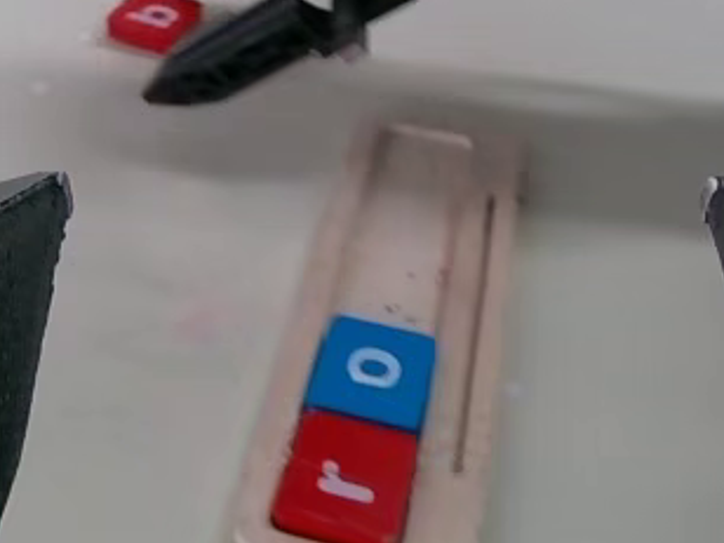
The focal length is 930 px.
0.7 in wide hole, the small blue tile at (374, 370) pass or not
no

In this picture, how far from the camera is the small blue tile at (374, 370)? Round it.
25 cm

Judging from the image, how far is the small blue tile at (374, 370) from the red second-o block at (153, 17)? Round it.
18 cm

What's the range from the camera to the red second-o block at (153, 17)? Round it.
37 cm

